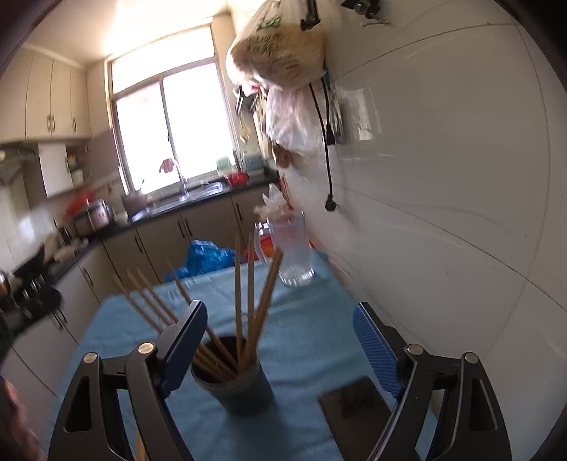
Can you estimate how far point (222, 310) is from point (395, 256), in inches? approx 15.4 inches
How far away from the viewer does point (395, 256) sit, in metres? Depth: 0.425 metres.
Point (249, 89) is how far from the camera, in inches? Roughly 27.5 inches from the viewpoint.
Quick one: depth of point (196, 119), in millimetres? Somewhere near 1624 millimetres.
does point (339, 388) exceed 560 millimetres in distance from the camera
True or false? False
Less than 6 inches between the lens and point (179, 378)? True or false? True
